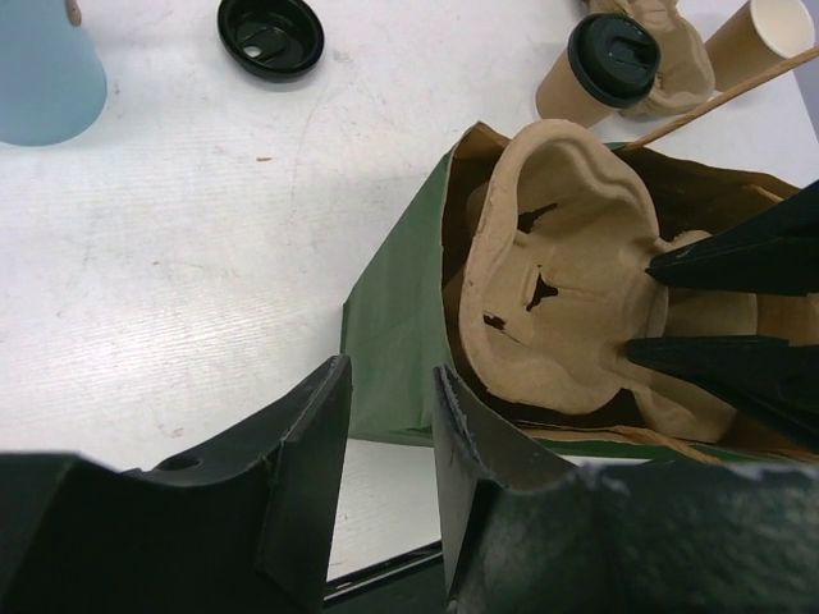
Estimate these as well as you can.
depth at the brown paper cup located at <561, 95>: 471mm.
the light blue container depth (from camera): 331mm.
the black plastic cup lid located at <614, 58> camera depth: 430mm.
